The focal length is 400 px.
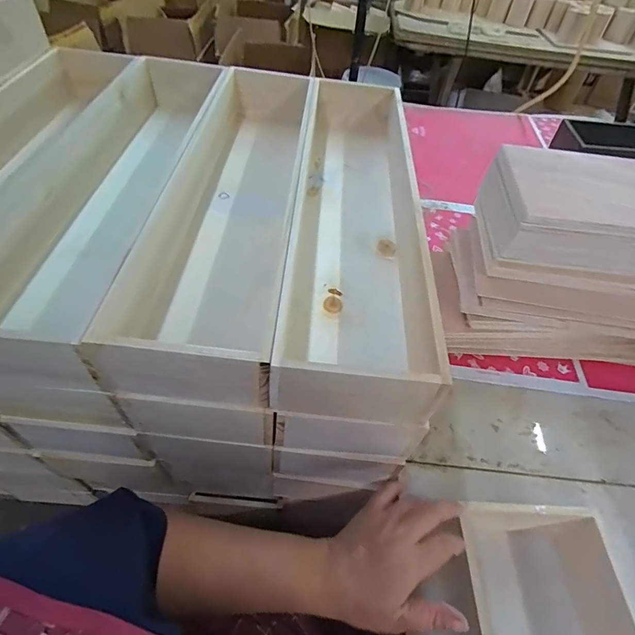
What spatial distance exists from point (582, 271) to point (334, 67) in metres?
2.040

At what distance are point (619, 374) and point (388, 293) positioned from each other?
387 millimetres

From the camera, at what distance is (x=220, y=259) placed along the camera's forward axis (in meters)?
0.473

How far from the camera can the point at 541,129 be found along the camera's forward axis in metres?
1.048

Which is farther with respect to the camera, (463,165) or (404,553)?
(463,165)

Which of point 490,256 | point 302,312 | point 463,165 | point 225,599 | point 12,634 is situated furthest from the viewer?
point 463,165

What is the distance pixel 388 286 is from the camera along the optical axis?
45.9cm

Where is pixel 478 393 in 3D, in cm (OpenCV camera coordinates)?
(21.8, 10.2, 53.6)

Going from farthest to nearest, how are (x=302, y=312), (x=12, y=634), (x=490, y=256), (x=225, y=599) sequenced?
(x=490, y=256), (x=302, y=312), (x=225, y=599), (x=12, y=634)

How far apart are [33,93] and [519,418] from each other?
0.824 meters

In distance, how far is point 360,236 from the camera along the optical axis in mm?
516

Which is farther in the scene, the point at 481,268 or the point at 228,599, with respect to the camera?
the point at 481,268

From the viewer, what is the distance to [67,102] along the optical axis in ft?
2.089

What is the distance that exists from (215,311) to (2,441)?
0.932ft

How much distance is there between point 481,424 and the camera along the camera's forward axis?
0.510 metres

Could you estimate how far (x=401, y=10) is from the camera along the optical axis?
60.88 inches

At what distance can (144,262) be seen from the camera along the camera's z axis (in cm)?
37.5

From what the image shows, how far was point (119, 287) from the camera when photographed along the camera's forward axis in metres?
0.336

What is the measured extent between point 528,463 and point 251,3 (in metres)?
1.847

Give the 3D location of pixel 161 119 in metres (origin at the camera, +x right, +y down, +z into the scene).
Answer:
(-0.257, -0.326, 0.652)

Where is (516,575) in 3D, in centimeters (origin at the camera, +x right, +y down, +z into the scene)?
(20.5, 26.6, 40.8)

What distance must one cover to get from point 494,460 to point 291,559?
0.944ft

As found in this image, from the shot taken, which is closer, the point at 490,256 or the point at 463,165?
the point at 490,256
